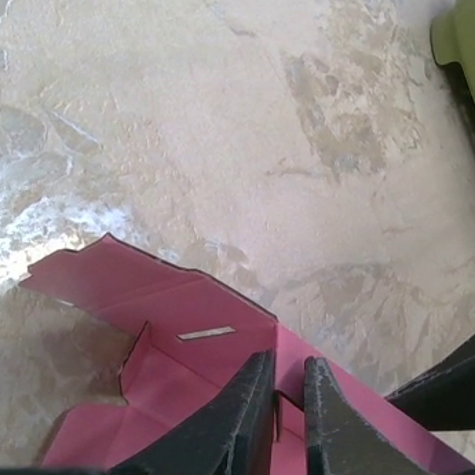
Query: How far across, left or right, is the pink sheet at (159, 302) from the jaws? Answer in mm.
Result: I'd say 41 mm left.
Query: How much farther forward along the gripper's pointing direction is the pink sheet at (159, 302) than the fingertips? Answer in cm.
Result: Still 2.5 cm.
